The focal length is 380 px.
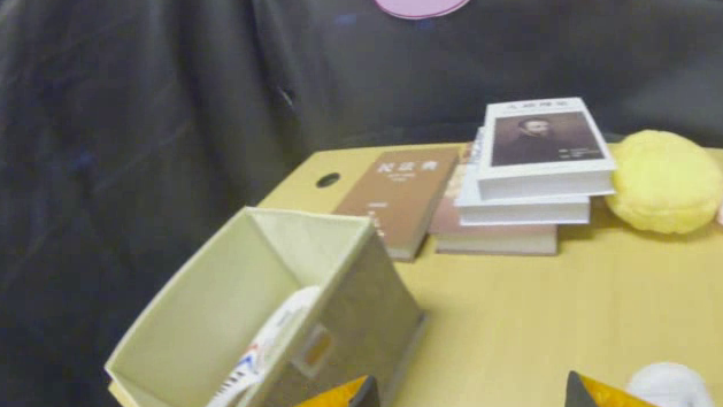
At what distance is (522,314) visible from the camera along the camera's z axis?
14.42 inches

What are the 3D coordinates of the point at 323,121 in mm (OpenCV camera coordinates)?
(-120, -272, 1080)

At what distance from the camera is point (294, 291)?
19.20 inches

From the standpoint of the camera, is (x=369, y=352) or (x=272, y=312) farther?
(x=272, y=312)

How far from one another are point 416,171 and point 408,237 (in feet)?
0.618

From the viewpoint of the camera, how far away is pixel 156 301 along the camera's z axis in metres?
0.344

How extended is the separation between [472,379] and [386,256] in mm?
166

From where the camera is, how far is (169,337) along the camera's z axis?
351 millimetres

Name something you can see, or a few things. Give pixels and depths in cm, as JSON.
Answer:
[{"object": "open storage box", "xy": [237, 296], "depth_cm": 43.2}, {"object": "desk", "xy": [536, 330], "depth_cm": 34.1}]

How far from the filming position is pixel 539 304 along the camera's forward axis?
36.9 cm

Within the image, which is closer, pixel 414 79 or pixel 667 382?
pixel 667 382

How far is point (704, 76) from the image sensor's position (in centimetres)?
47.1

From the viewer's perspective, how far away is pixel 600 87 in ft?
2.077

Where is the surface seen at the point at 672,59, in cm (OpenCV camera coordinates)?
(56.5, -35.7, 49.9)

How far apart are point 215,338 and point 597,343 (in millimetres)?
426

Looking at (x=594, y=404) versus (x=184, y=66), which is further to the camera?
(x=184, y=66)

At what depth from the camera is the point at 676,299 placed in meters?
0.290

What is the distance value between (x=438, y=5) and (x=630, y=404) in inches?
34.16
